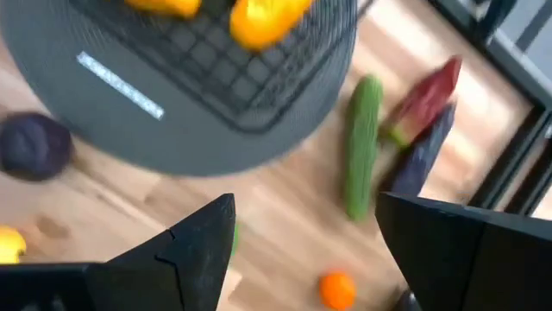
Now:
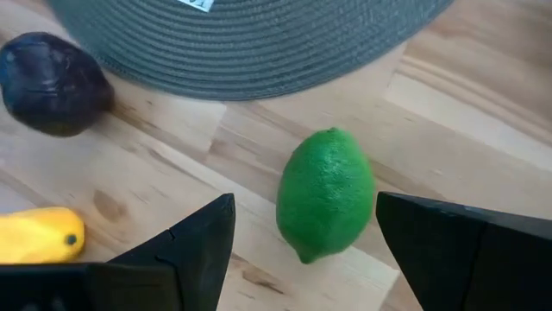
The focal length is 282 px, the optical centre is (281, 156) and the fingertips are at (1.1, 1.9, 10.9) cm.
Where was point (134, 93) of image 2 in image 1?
[91, 153]
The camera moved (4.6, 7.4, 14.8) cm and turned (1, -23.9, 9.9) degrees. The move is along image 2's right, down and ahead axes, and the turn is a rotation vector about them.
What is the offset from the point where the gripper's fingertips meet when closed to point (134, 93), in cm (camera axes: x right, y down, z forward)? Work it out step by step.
Match in image 1: (91, 153)
Lens distortion: small
Corrected for the turn = (91, 153) rotated by (-1, 23.9, -9.9) degrees = (233, 176)
Shift in x = 233 - 134 = 99 px
Pixels from centre = 233 - 281 = -48 px
Depth = (focal length · move right - pixels from centre · move ahead) / shift = (282 · 4.6 - (-48) · 14.8) / 99 = (1297.2 - (-710.4)) / 99 = 2007.6 / 99 = 20.3 cm
Right of the camera ≈ -10.8 cm
Down from the camera ≈ -4.5 cm
From the fingertips = (right, down, depth) - fingertips = (-10.8, -4.5, 20.3) - (1.1, 1.9, 10.9) = (-11.9, -6.4, 9.4) cm
If I closed now, would that point be between the fingertips? no
